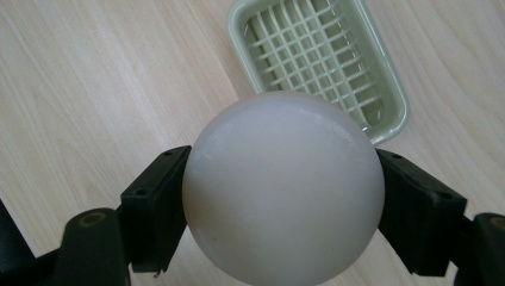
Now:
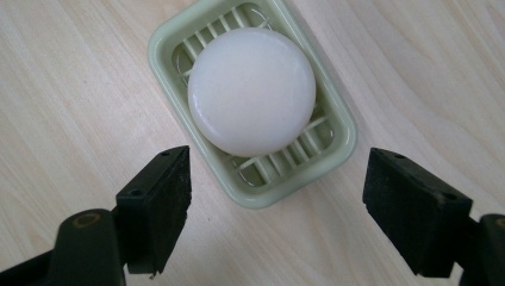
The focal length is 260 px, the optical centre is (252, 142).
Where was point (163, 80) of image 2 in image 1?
[240, 47]
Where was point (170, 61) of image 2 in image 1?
[244, 31]
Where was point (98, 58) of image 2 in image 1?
[167, 25]
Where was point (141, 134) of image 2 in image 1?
[201, 98]
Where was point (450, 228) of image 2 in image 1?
on the gripper
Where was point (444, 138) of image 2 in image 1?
[479, 127]
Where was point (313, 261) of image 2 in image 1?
hidden
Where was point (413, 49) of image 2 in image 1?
[460, 43]
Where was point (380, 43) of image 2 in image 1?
[430, 35]
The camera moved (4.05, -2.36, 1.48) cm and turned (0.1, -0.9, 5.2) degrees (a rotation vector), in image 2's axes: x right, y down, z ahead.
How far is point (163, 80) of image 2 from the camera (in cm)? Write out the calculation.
Same point in image 1: (240, 47)
Lens distortion: small
Corrected for the turn = (240, 47) rotated by (-0.1, 0.9, -5.2) degrees = (236, 49)
Shift in x = 236 - 163 = 73 px
Pixels from centre = 236 - 252 = -16 px
Depth = (focal length * move right - pixels from centre * move ahead) / shift = (260 * 4.05 - (-16) * 1.48) / 73 = (1053 - (-23.68)) / 73 = 1076.68 / 73 = 14.7 cm
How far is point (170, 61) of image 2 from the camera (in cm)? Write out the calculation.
Same point in image 1: (244, 31)
Lens distortion: small
Corrected for the turn = (244, 31) rotated by (-0.1, 0.9, -5.2) degrees = (238, 33)
Shift in x = 238 - 170 = 68 px
Pixels from centre = 238 - 252 = -14 px
Depth = (focal length * move right - pixels from centre * move ahead) / shift = (260 * 4.05 - (-14) * 1.48) / 68 = (1053 - (-20.72)) / 68 = 1073.72 / 68 = 15.8 cm
